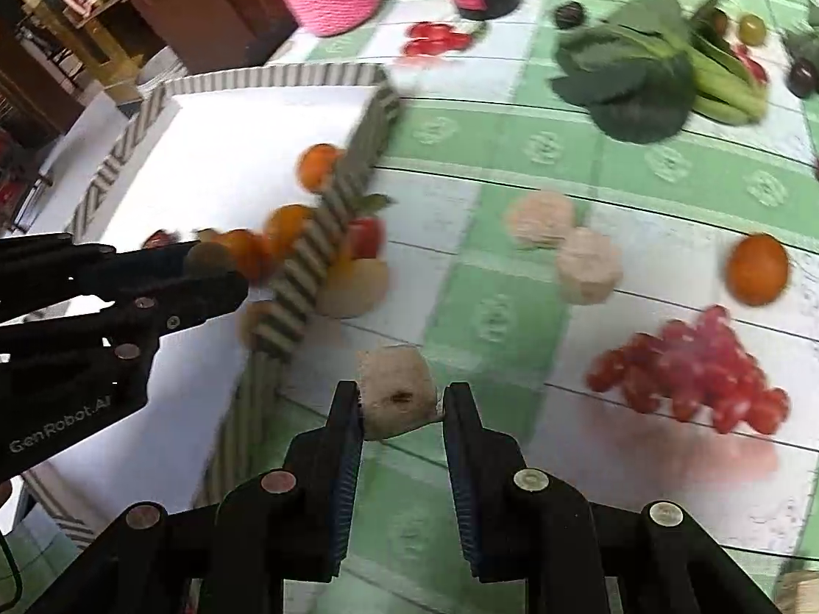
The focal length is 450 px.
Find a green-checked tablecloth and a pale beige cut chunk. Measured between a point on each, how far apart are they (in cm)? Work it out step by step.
Green-checked tablecloth: pixel (534, 140), depth ≈ 23.5 cm
Pale beige cut chunk: pixel (393, 393), depth ≈ 10.9 cm
Offset in the image plane ≈ 12.9 cm
Depth offset = 23.5 − 10.9 = 12.6 cm
Total distance = √(offset in the image plane² + depth offset²) = √(12.9² + 12.6²) = 18.0 cm
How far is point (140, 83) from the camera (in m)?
1.54
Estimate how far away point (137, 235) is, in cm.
29.9
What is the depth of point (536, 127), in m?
0.24
